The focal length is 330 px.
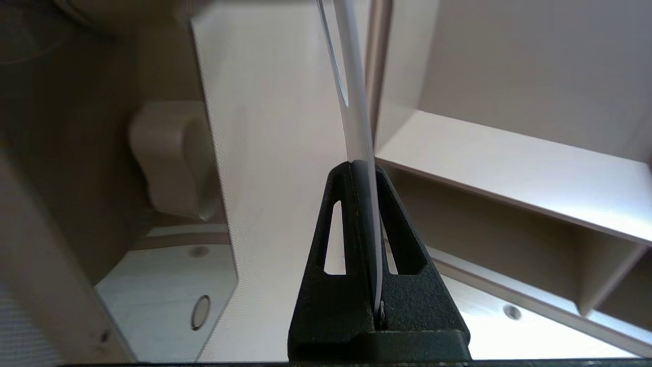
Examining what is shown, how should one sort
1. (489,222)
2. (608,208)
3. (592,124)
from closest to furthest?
(608,208), (592,124), (489,222)

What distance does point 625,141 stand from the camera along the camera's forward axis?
3.501ft

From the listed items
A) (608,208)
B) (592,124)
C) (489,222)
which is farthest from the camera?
(489,222)

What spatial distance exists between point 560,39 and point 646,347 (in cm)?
93.8

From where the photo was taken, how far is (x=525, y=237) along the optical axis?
4.175ft

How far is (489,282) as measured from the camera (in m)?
1.124

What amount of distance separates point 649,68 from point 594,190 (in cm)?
38.3

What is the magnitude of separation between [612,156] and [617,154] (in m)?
0.018

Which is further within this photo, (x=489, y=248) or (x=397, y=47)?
(x=489, y=248)

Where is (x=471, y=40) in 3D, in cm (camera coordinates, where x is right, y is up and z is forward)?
(50.7, 51.5, 113.4)

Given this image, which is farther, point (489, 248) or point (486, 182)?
point (489, 248)

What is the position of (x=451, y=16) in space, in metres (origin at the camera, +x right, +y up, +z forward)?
(0.432, 0.592, 1.123)

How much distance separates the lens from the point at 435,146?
3.888 feet

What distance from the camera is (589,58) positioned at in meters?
0.999

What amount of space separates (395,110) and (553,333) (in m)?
0.870

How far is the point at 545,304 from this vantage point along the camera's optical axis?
104.1 cm

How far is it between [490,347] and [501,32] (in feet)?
3.286

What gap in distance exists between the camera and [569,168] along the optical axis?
1.051m

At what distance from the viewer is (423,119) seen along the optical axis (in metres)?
1.331

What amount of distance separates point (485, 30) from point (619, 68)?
1.319ft

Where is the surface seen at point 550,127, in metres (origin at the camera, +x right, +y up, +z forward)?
(0.794, 0.219, 1.155)

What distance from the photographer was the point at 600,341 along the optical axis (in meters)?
0.987

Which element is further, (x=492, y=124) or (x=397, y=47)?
(x=492, y=124)
